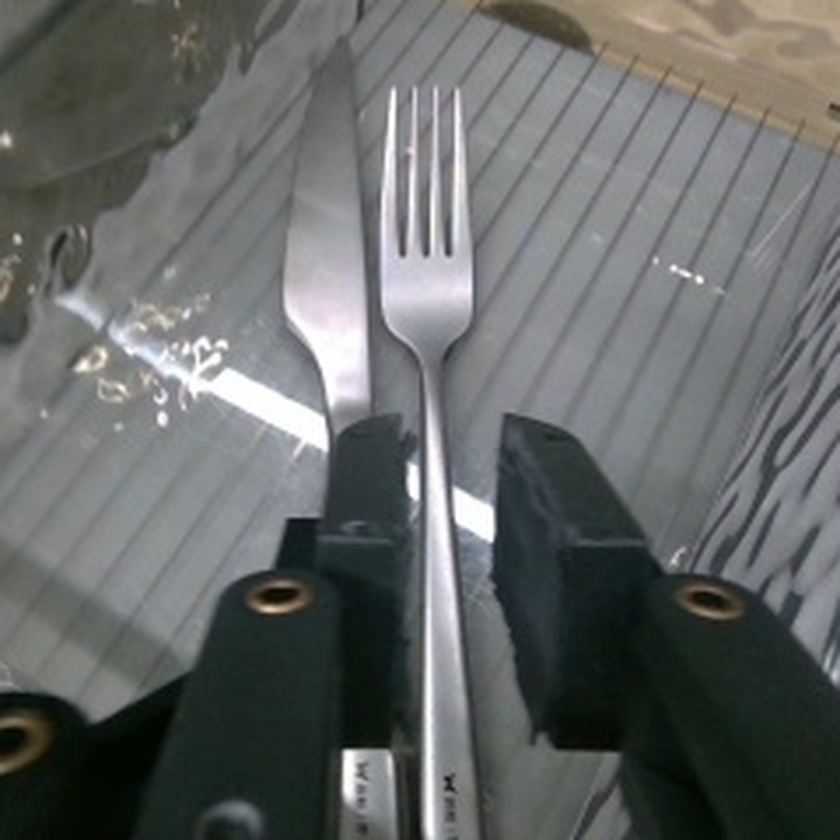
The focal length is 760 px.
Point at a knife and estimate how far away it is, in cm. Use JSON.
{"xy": [327, 264], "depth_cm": 19.5}
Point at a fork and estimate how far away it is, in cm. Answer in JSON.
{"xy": [428, 299], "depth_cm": 19.1}
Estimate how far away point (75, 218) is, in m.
0.168
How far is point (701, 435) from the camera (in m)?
0.180
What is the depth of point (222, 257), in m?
0.198
